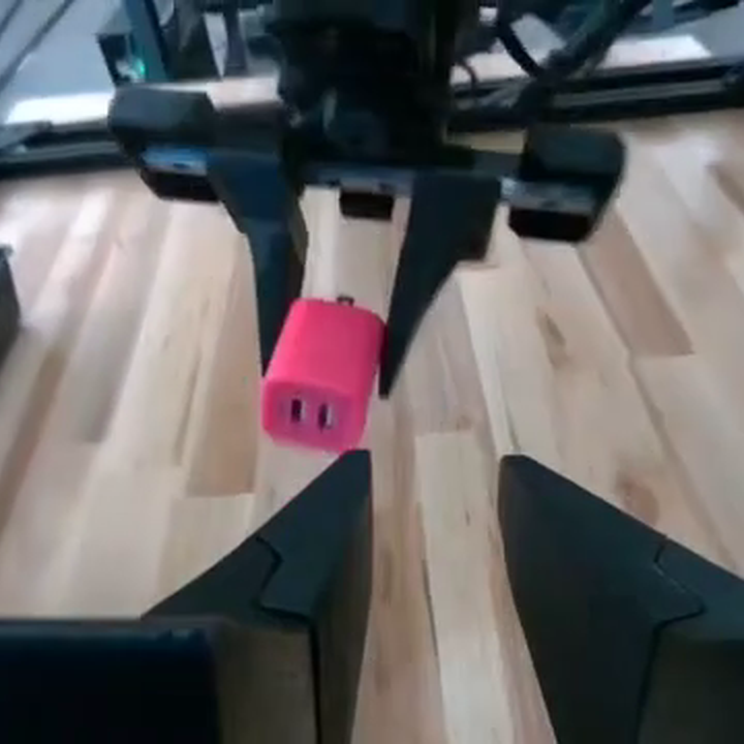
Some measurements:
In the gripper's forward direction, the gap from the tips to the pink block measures 3.6 inches.
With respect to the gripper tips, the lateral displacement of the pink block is 1.1 inches left.
